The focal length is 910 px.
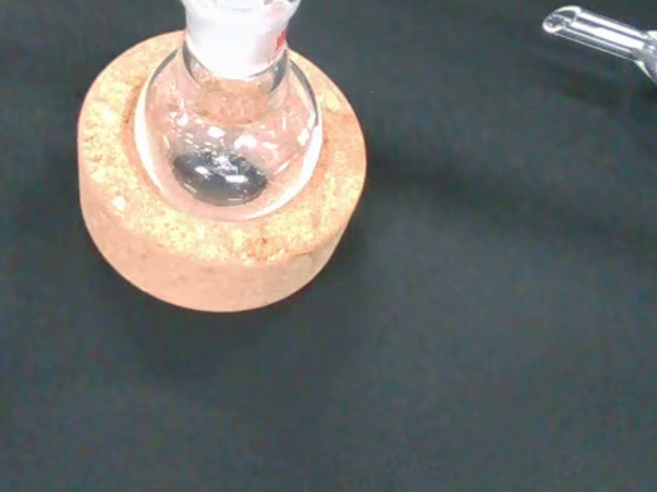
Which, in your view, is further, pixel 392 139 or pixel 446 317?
pixel 392 139

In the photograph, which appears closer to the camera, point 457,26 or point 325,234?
point 325,234

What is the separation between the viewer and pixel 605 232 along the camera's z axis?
304mm

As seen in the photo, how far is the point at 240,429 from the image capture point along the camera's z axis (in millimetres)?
242

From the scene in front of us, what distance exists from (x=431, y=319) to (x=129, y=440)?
0.308 ft

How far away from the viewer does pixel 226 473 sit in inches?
9.28

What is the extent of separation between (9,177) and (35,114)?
2.3cm

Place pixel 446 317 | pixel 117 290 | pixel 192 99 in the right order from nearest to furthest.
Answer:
pixel 192 99 < pixel 117 290 < pixel 446 317

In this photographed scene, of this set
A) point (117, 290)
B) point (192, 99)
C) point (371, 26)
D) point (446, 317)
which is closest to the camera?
point (192, 99)

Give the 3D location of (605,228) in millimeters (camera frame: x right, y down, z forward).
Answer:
(92, -6, 305)

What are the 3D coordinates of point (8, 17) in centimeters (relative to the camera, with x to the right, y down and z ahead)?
(-10.0, -7.2, 28.8)

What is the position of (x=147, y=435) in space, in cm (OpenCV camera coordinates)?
(-4.6, 4.9, 23.6)

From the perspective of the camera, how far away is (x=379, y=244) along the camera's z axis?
0.280m

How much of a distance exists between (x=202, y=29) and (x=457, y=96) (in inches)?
5.23

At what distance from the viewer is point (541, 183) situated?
30.7 centimetres

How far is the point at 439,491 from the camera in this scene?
24.7cm

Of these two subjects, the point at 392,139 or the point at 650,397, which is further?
the point at 392,139

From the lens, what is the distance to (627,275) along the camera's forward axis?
0.976 feet

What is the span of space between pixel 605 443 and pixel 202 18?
0.165m

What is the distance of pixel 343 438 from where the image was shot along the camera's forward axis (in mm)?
248

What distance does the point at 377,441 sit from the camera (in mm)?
250

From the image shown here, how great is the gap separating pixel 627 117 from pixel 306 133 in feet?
0.475
